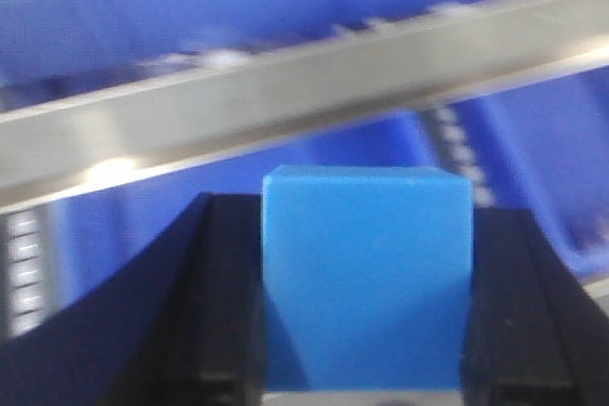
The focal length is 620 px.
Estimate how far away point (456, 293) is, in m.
0.098
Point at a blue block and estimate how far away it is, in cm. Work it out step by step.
Pixel: (366, 247)
Edge pixels: (263, 278), (469, 278)
Apparent span = 469 - 263 = 206 px
True span: about 3.2 cm
Depth = focal length * true span / apparent span = 620 * 3.2 / 206 = 9.6 cm
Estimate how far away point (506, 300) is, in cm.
8.8
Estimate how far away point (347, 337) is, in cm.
9.7
